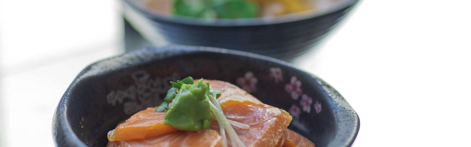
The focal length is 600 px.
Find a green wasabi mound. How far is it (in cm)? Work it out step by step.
Location: (190, 108)
Opposite edges: (179, 129), (202, 80)
Size in the image = √((202 − 179)² + (129 − 80)²) = 54 px
Physical size ≈ 2.3 cm
Distance = focal length × physical size ÷ size in the image = 600 × 2.3 ÷ 54 = 25.6 cm
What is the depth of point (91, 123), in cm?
29.3
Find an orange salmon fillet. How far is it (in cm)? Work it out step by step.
Location: (141, 126)
Opposite edges: (108, 134), (176, 128)
Size in the image = √((176 − 108)² + (134 − 128)²) = 68 px
Physical size ≈ 3.0 cm
Distance = focal length × physical size ÷ size in the image = 600 × 3.0 ÷ 68 = 26.5 cm
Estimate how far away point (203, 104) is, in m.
0.256
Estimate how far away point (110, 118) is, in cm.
31.1
